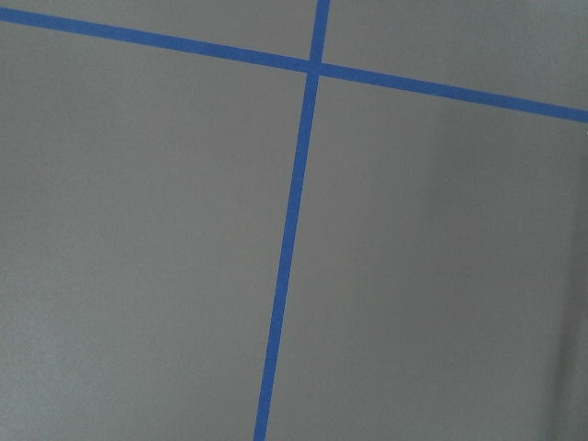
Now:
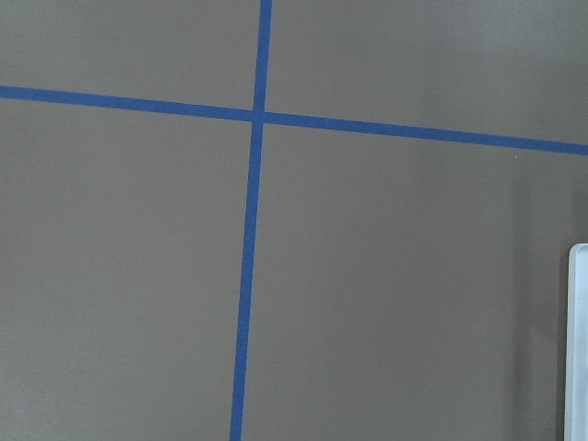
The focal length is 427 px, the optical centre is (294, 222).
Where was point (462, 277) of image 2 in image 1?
[515, 257]
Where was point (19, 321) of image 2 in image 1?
[53, 266]
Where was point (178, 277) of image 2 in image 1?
[218, 233]
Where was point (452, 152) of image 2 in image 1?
[520, 122]
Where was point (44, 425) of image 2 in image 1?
[74, 373]
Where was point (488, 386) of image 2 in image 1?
[529, 372]
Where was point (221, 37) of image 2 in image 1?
out of view
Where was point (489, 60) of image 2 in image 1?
[571, 23]
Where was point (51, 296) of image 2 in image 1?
[87, 243]
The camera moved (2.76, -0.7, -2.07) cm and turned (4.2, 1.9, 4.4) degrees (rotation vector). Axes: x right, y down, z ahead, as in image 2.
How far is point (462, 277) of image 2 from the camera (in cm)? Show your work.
In image 1: (515, 257)
Lens distortion: small
Corrected for the turn = (515, 257) rotated by (-4.2, -1.9, -4.4) degrees = (502, 271)
Shift in x = 502 − 462 = 40 px
Pixels from centre = 502 − 294 = 208 px
Depth = (focal length × move right − pixels from centre × move ahead) ÷ shift = (427 × 2.76 − 208 × (-2.07)) ÷ 40 = (1178.52 − (-430.56)) ÷ 40 = 1609.08 ÷ 40 = 40.2 cm
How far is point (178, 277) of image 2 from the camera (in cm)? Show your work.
In image 1: (218, 233)
Lens distortion: small
Corrected for the turn = (218, 233) rotated by (-4.2, -1.9, -4.4) degrees = (205, 271)
Shift in x = 205 − 178 = 27 px
Pixels from centre = 205 − 294 = -89 px
Depth = (focal length × move right − pixels from centre × move ahead) ÷ shift = (427 × 2.76 − (-89) × (-2.07)) ÷ 27 = (1178.52 − 184.23) ÷ 27 = 994.29 ÷ 27 = 36.8 cm
